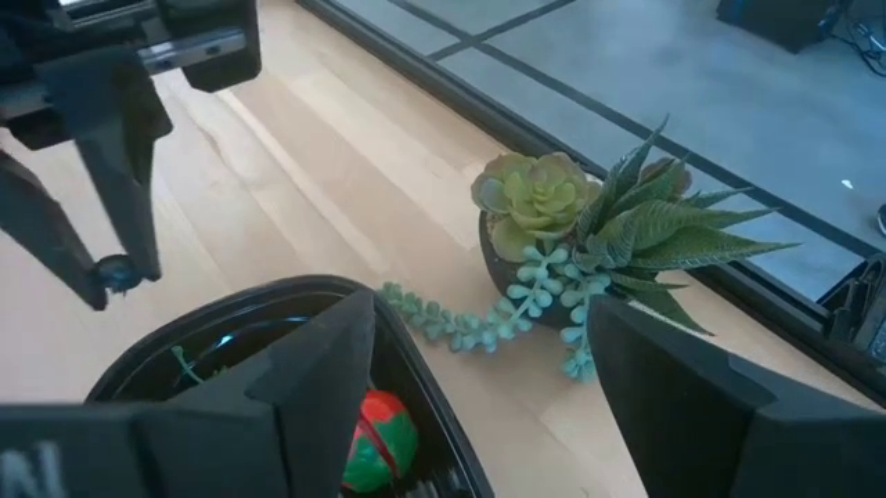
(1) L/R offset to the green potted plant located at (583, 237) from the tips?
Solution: right: 5.8cm
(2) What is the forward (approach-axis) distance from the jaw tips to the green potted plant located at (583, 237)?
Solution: 11.0cm
